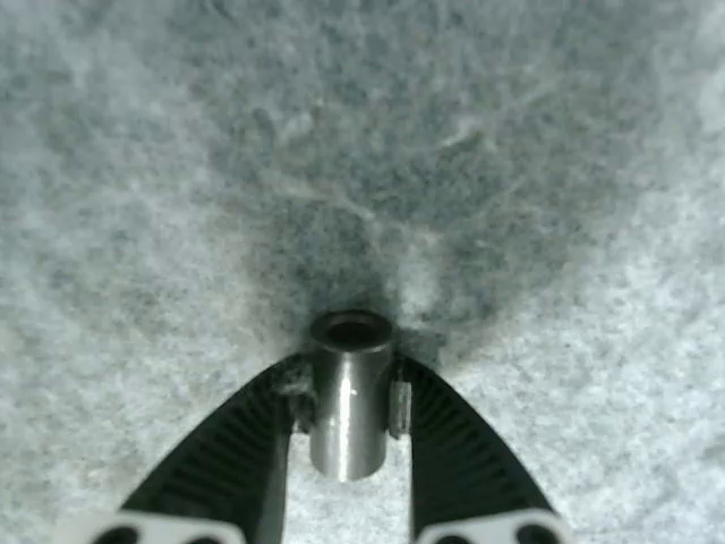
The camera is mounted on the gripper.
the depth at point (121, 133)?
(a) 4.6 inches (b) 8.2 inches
a
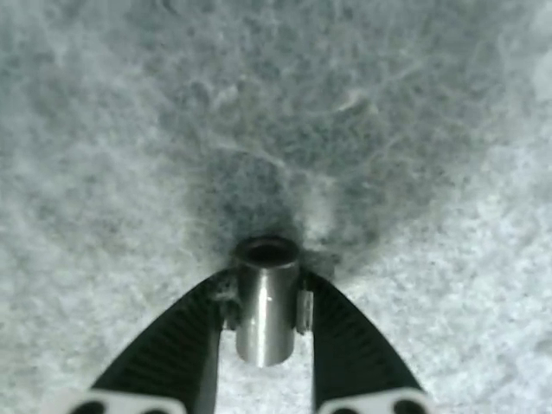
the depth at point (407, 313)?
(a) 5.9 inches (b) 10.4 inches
a
